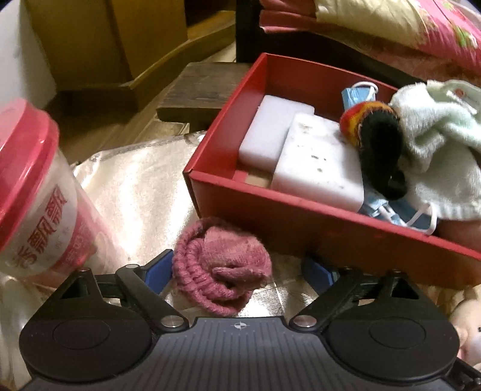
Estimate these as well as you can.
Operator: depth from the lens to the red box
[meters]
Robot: 0.123 meters
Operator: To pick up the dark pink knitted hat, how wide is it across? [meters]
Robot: 0.051 meters
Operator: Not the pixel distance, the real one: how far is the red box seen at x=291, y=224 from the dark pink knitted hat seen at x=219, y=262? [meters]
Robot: 0.045 meters
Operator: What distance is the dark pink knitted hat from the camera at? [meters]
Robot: 0.116 meters
